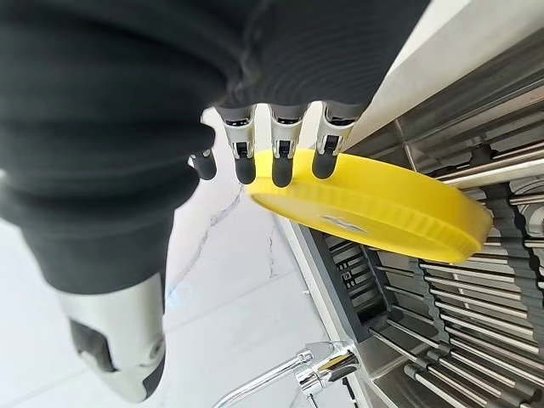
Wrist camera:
Depth of the spot at pixel column 132, row 208 from the viewer, in centimeters?
Maybe 5.3 cm.
Depth of the spot at pixel column 368, row 315 from the viewer, in centimeters?
Maybe 43.5 cm.
Depth of the spot at pixel column 259, row 243 from the viewer, in centimeters?
Maybe 53.1 cm.
Depth of the spot at pixel column 110, row 350 from the viewer, in centimeters?
Maybe 6.8 cm.
Depth of the spot at pixel column 471, row 42 from the viewer, in centimeters?
Maybe 12.6 cm.
Depth of the spot at pixel column 87, row 323 from the viewer, in centimeters?
Maybe 6.4 cm.
What's the depth to the spot at pixel column 529, row 378, in centimeters?
It's roughly 22.4 cm from the lens.
I want to know how far the spot at pixel column 529, row 378 is from the spot at pixel column 110, row 350. (in centimeters)
~32.9 cm
